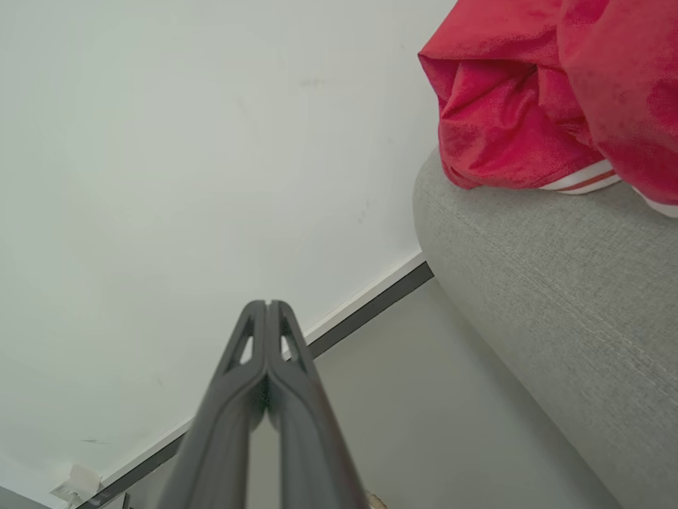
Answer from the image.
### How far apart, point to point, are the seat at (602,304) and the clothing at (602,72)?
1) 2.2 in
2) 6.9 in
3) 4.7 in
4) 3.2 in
3)

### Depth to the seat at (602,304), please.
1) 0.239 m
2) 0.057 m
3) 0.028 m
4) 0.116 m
1)

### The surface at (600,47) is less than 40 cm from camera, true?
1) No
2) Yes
2)

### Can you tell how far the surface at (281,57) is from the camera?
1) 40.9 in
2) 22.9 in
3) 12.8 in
2)

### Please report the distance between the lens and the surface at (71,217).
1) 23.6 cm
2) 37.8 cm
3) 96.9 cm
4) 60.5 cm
4)

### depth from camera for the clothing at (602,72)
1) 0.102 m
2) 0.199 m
2)

